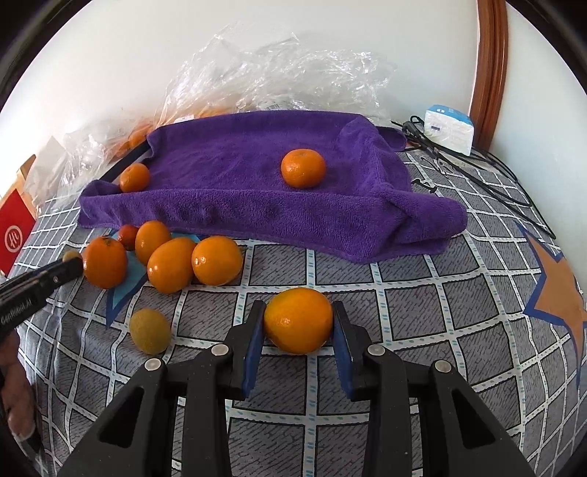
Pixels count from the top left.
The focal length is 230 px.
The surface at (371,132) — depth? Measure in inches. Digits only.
8.2
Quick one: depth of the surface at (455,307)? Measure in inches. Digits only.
4.5
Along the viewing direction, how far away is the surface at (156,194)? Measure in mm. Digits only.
152
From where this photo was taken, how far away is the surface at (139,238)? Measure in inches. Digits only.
5.4
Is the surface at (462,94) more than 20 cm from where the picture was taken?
yes
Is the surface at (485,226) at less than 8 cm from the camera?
no
